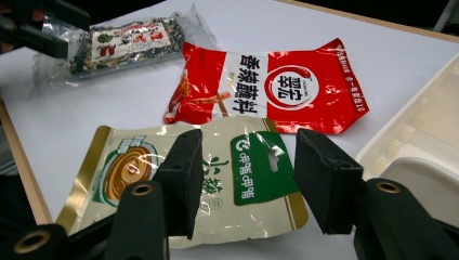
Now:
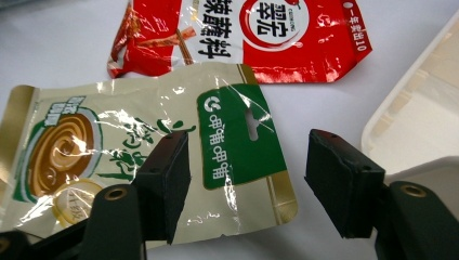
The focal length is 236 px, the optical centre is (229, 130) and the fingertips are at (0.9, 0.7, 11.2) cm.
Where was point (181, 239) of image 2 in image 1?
[215, 240]
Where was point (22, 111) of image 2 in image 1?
[101, 143]
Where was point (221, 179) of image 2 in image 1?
[248, 198]
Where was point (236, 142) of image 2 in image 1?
[260, 173]
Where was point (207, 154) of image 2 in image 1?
[237, 181]
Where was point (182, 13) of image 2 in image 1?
[221, 81]
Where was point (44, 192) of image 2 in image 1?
[117, 197]
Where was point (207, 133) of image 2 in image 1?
[237, 166]
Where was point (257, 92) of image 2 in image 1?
[277, 138]
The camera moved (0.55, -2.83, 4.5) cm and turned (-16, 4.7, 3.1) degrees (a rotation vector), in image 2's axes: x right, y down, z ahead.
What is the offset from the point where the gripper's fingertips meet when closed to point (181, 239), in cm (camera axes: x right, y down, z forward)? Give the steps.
Match in image 1: (215, 240)
Lens distortion: small
Without the rotation = (215, 240) rotated by (16, -4.7, -3.1) degrees = (201, 169)
Parallax in y = 169 − 239 = -70 px
Pixels from centre = 169 − 130 = 39 px
Depth = (focal length × move down − pixels from centre × move ahead) ÷ parallax = (236 × (-2.83) − 39 × 4.5) ÷ (-70) = (-667.88 − 175.5) ÷ (-70) = -843.38 ÷ (-70) = 12.0 cm
Right of the camera = (x − centre x) × depth ÷ focal length = (181 − 229) × 12.0 ÷ 236 = -2.4 cm
Down from the camera = (y − centre y) × depth ÷ focal length = (239 − 130) × 12.0 ÷ 236 = 5.5 cm
From the fingertips = (right, down, depth) − fingertips = (-2.4, 5.5, 12.0) − (0.9, 0.7, 11.2) = (-3.3, 4.8, 0.8) cm
Between the fingers? no
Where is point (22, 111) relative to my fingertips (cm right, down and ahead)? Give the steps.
Match in image 1: (101, 143)
Lens distortion: small
Without the rotation = (101, 143) rotated by (16, -4.7, -3.1) degrees = (71, 83)
Parallax in x = 71 − 22 = 49 px
Pixels from centre = 71 − 229 = -158 px
Depth = (focal length × move right − pixels from centre × move ahead) ÷ parallax = (236 × 0.55 − (-158) × 4.5) ÷ 49 = (129.8 − (-711)) ÷ 49 = 840.8 ÷ 49 = 17.2 cm
Right of the camera = (x − centre x) × depth ÷ focal length = (22 − 229) × 17.2 ÷ 236 = -15.1 cm
Down from the camera = (y − centre y) × depth ÷ focal length = (111 − 130) × 17.2 ÷ 236 = -1.4 cm
From the fingertips = (right, down, depth) − fingertips = (-15.1, -1.4, 17.2) − (0.9, 0.7, 11.2) = (-16.0, -2.1, 6.0) cm
Between the fingers? no
